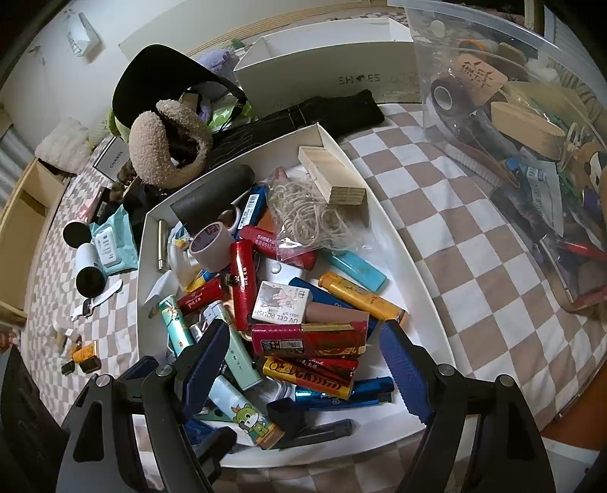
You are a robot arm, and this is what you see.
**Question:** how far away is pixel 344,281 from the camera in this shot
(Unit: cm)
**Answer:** 19.7 cm, roughly.

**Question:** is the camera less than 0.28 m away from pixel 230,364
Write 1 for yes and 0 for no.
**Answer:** 1

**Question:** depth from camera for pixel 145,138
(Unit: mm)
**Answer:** Approximately 252 mm.

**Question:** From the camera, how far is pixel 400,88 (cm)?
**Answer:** Its depth is about 27.6 cm.

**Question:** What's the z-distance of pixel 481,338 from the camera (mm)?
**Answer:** 150 mm from the camera.

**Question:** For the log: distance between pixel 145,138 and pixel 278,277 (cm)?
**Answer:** About 29.3 cm apart.

